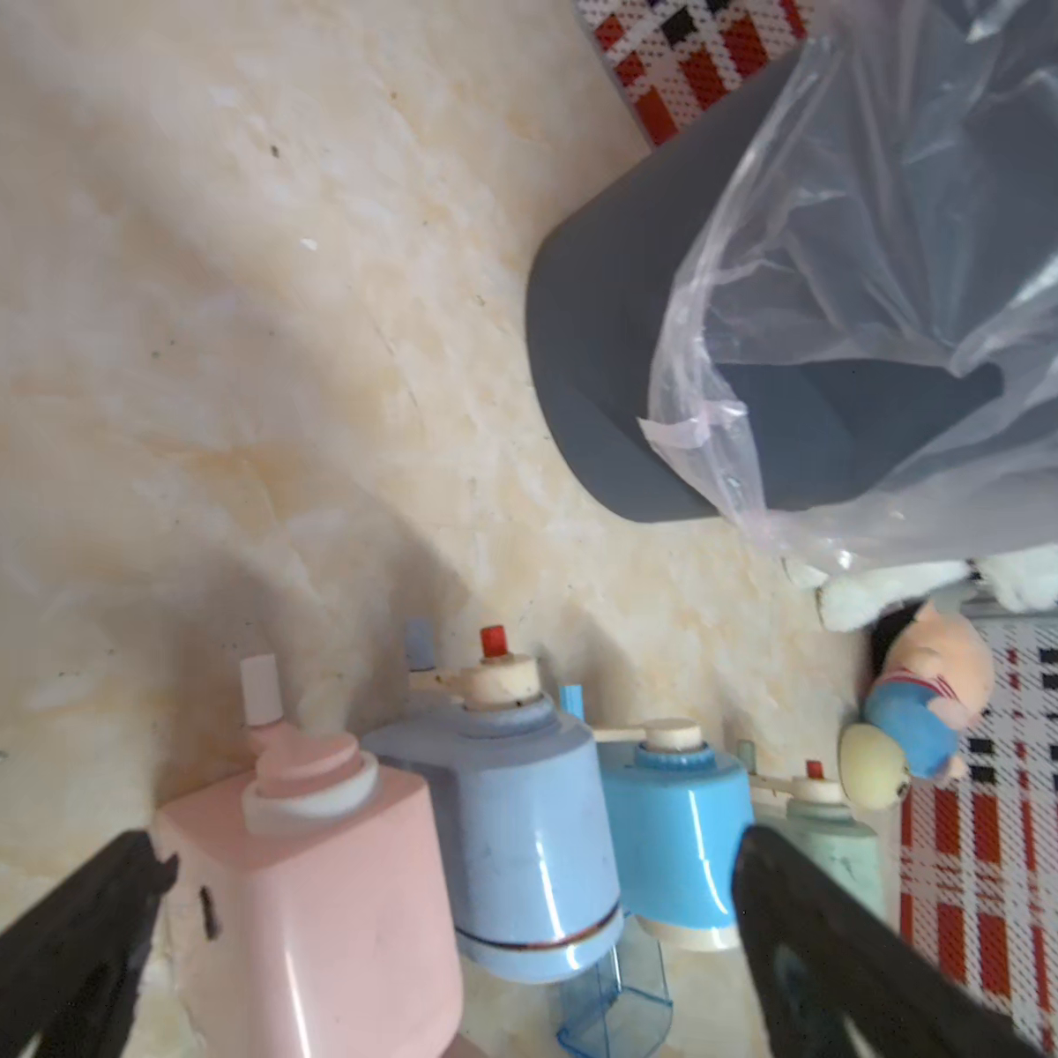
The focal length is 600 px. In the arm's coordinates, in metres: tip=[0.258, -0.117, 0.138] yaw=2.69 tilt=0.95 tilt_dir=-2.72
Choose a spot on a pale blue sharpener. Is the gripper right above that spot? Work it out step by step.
Pale blue sharpener: at (506, 758)
Going straight down, the gripper lands at: (243, 786)
Gap right in the picture ≈ 0.070 m
Gap up in the picture ≈ 0.002 m
Picture right, in the arm's axes = (cos(yaw), sin(yaw)) = (cos(2.69), sin(2.69)) = (-0.900, 0.436)
Picture up, in the arm's axes = (-sin(yaw), cos(yaw)) = (-0.436, -0.900)
Move = gap right × picture right + gap up × picture up = 0.070 × (-0.900, 0.436) + 0.002 × (-0.436, -0.900) = (-0.064, 0.029) m
New position = tip + move = (0.258, -0.117) + (-0.064, 0.029) = (0.194, -0.088) m
Distance to move = √((-0.064)² + 0.029²) = 0.070 m
Lined up (within 0.02 m)? 0.070 ≥ 0.02, so no
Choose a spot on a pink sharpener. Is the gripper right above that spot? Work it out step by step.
Pink sharpener: at (312, 938)
Going straight down, the gripper lands at: (243, 786)
Gap right in the picture ≈ 0.005 m
Gap up in the picture ≈ -0.026 m
Picture right, in the arm's axes = (cos(yaw), sin(yaw)) = (cos(2.69), sin(2.69)) = (-0.900, 0.436)
Picture up, in the arm's axes = (-sin(yaw), cos(yaw)) = (-0.436, -0.900)
Move = gap right × picture right + gap up × picture up = 0.005 × (-0.900, 0.436) + (-0.026) × (-0.436, -0.900) = (0.007, 0.026) m
New position = tip + move = (0.258, -0.117) + (0.007, 0.026) = (0.265, -0.091) m
Distance to move = √(0.007² + 0.026²) = 0.027 m
Lined up (within 0.02 m)? 0.027 ≥ 0.02, so no
